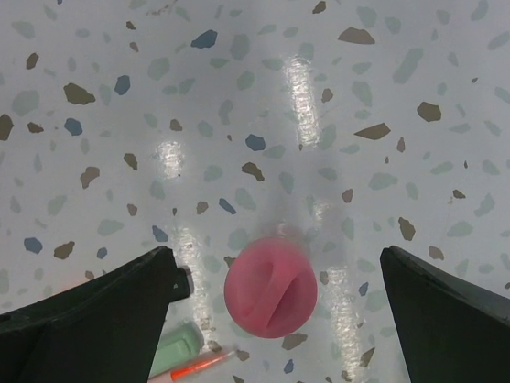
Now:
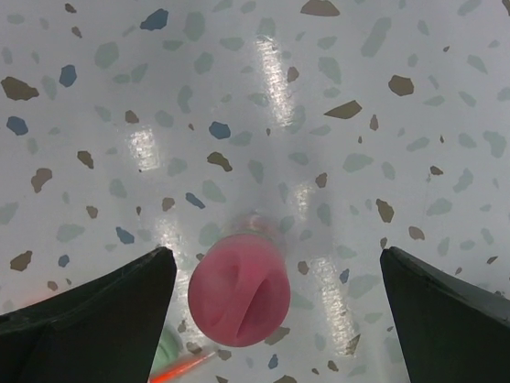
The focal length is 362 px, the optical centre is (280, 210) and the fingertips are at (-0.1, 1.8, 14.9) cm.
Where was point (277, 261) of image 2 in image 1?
[307, 263]
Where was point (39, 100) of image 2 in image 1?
[95, 105]
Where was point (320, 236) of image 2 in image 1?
[343, 249]
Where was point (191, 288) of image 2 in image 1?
[227, 281]
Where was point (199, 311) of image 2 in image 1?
[233, 302]
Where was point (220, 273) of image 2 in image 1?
[254, 269]
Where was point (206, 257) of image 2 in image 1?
[241, 255]
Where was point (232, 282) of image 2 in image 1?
[265, 277]
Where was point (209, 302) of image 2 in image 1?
[242, 295]
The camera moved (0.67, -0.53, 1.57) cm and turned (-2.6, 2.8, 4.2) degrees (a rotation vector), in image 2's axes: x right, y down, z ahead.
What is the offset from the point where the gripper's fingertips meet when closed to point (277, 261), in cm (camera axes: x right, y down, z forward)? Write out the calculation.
Match in image 1: (307, 263)
Lens distortion: small
Corrected for the turn = (307, 263) rotated by (2.6, -2.8, -4.2) degrees = (292, 245)
Shift in y = 245 - 261 = -16 px
Pixels from centre = 245 - 210 = 35 px
Depth = (focal length * move down - pixels from centre * move ahead) / shift = (362 * (-0.53) - 35 * 1.57) / (-16) = (-191.86 - 54.95) / (-16) = -246.81 / (-16) = 15.4 cm
Right of the camera = (x - centre x) * depth / focal length = (277 - 280) * 15.4 / 362 = -0.1 cm
Down from the camera = (y - centre y) * depth / focal length = (261 - 210) * 15.4 / 362 = 2.2 cm
From the fingertips = (right, down, depth) - fingertips = (-0.1, 2.2, 15.4) - (-0.1, 1.8, 14.9) = (0.0, 0.4, 0.5) cm
Between the fingers? yes
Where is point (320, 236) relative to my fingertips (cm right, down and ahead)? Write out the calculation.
Match in image 1: (343, 249)
Lens distortion: small
Corrected for the turn = (343, 249) rotated by (2.6, -2.8, -4.2) degrees = (327, 228)
Shift in y = 228 - 236 = -8 px, too small to triangulate
Estimated depth ≈ 26.7 cm
Right of the camera = (x - centre x) * depth / focal length = (320 - 280) * 26.7 / 362 = 3.0 cm
Down from the camera = (y - centre y) * depth / focal length = (236 - 210) * 26.7 / 362 = 1.9 cm
From the fingertips = (right, down, depth) - fingertips = (3.0, 1.9, 26.7) - (-0.1, 1.8, 14.9) = (3.1, 0.1, 11.8) cm
Between the fingers? no
